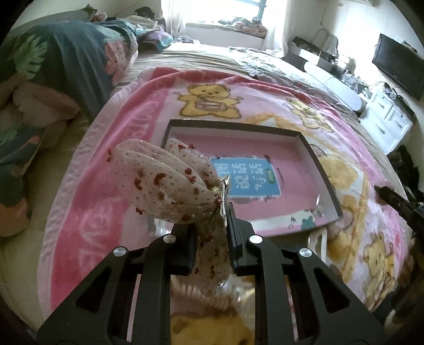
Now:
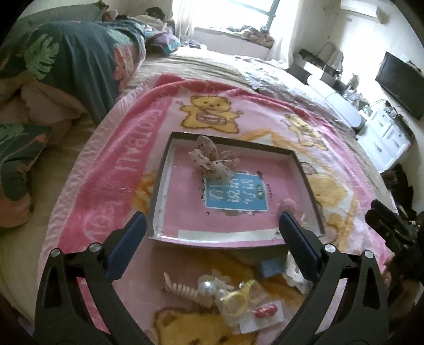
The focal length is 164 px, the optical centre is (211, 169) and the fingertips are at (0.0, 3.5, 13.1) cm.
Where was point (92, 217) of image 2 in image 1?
[90, 217]
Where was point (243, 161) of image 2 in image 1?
[248, 145]
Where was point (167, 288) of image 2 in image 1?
[175, 291]
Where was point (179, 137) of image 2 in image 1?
[178, 125]
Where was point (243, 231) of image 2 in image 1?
[257, 219]
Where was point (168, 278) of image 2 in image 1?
[175, 279]
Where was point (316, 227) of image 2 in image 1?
[333, 211]
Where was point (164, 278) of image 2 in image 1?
[171, 280]
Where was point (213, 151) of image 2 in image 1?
[216, 137]
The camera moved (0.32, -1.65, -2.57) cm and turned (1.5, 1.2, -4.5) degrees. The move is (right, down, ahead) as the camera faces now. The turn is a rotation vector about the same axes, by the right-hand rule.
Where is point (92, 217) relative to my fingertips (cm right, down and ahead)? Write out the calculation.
In image 1: (90, 217)
Lens distortion: too large to triangulate
Depth: about 21.2 cm
Right of the camera: about -19.9 cm
Down from the camera: about 8.0 cm
Offset = (right, down, depth) - fingertips = (-19.9, 8.0, 21.2) - (0.0, 3.5, 13.1) = (-19.9, 4.5, 8.1) cm
Would closing now pinch that exact spot? no
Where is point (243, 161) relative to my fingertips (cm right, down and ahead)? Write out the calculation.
In image 1: (248, 145)
Lens distortion: small
Corrected for the turn = (248, 145) rotated by (-1.5, -1.2, 4.5) degrees = (246, 152)
Shift in y = 152 - 161 = -9 px, too small to triangulate
Depth: about 36.0 cm
Right of the camera = (x - centre x) * depth / focal length = (243 - 211) * 36.0 / 164 = 7.0 cm
Down from the camera = (y - centre y) * depth / focal length = (161 - 169) * 36.0 / 164 = -1.8 cm
Offset = (right, down, depth) - fingertips = (7.0, -1.8, 36.0) - (0.0, 3.5, 13.1) = (7.0, -5.3, 22.9) cm
Would closing now pinch that exact spot? no
